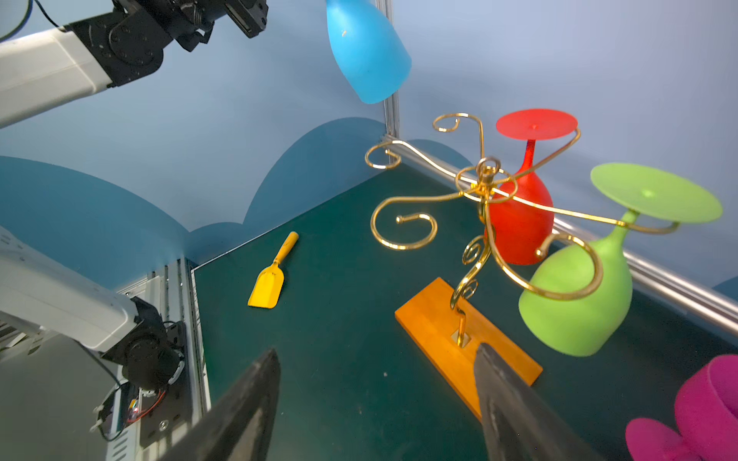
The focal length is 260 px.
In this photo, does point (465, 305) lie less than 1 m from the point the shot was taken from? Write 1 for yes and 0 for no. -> 1
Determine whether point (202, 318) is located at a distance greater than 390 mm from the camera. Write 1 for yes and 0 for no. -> 1
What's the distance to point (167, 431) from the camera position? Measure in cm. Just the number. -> 41.8
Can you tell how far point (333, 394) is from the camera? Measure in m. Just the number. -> 0.430
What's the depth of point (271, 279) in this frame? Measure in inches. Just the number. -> 24.1
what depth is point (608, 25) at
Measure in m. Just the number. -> 0.389
